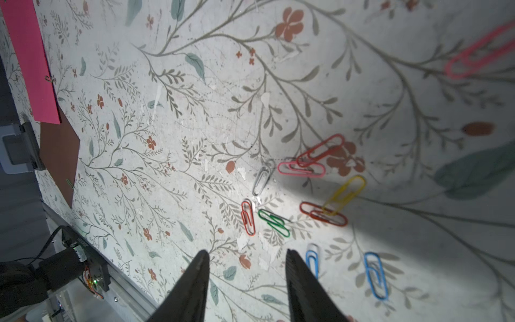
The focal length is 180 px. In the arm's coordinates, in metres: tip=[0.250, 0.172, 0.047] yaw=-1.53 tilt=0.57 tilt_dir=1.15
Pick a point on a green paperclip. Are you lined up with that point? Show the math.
Green paperclip: pixel (276, 223)
Going straight down, the gripper lands at: (279, 222)
Error right in the picture ≈ -0.002 m
Error up in the picture ≈ -0.001 m
Picture right, in the arm's axes = (cos(yaw), sin(yaw)) = (cos(-1.53), sin(-1.53)) = (0.041, -0.999)
Picture up, in the arm's axes = (-sin(yaw), cos(yaw)) = (0.999, 0.041)
Move = error right · picture right + error up · picture up = -0.002 · (0.041, -0.999) + (-0.001) · (0.999, 0.041) = (-0.001, 0.002) m
Goal = tip + move = (0.250, 0.172) + (-0.001, 0.002) = (0.249, 0.174) m
Distance to move = √((-0.001)² + 0.002²) = 0.002 m
Lined up (within 0.02 m)? 0.002 < 0.02, so yes
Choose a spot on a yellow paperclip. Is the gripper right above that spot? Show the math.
Yellow paperclip: pixel (340, 201)
Going straight down, the gripper lands at: (279, 222)
Error right in the picture ≈ 0.038 m
Error up in the picture ≈ 0.024 m
Picture right, in the arm's axes = (cos(yaw), sin(yaw)) = (cos(-1.53), sin(-1.53)) = (0.041, -0.999)
Picture up, in the arm's axes = (-sin(yaw), cos(yaw)) = (0.999, 0.041)
Move = error right · picture right + error up · picture up = 0.038 · (0.041, -0.999) + 0.024 · (0.999, 0.041) = (0.026, -0.037) m
Goal = tip + move = (0.250, 0.172) + (0.026, -0.037) = (0.276, 0.135) m
Distance to move = √(0.026² + (-0.037)²) = 0.045 m
Lined up (within 0.02 m)? 0.045 ≥ 0.02, so no
